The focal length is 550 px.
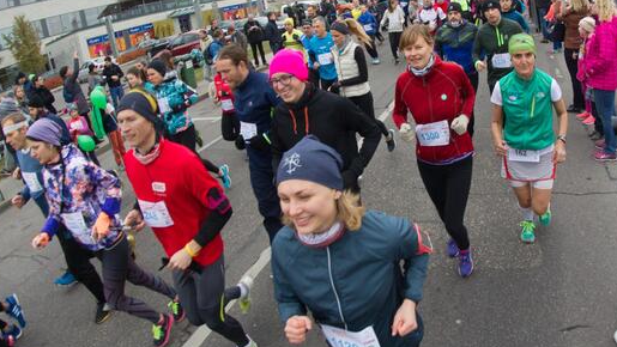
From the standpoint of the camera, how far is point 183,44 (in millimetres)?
33367

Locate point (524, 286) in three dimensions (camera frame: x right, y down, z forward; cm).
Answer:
(178, 93, 444)

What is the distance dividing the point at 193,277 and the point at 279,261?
1.46 m

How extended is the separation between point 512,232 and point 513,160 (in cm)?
87

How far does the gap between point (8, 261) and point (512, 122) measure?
6638 millimetres

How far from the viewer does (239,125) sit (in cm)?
548

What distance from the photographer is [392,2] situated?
15583 mm

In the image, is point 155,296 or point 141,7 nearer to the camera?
point 155,296

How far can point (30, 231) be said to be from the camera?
28.1 ft

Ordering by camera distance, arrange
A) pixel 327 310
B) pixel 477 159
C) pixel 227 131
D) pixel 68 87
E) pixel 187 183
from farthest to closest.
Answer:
pixel 68 87, pixel 477 159, pixel 227 131, pixel 187 183, pixel 327 310

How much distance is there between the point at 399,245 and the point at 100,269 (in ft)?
16.7

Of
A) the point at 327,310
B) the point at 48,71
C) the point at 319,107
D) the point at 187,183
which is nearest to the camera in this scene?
the point at 327,310

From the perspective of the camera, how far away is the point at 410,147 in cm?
854

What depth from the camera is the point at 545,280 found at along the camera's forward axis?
14.7 ft

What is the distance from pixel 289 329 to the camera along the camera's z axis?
93.4 inches

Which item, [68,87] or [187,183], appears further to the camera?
[68,87]

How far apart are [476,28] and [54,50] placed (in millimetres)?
57636

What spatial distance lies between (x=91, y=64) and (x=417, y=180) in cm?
1916

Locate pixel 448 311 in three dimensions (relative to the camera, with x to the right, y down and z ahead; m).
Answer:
(1.12, 1.10, 4.29)

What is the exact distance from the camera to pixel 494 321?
407 cm

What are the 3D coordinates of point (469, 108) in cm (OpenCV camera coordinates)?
(131, -53, 447)

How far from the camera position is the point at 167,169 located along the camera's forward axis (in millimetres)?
3540

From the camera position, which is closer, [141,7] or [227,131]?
[227,131]
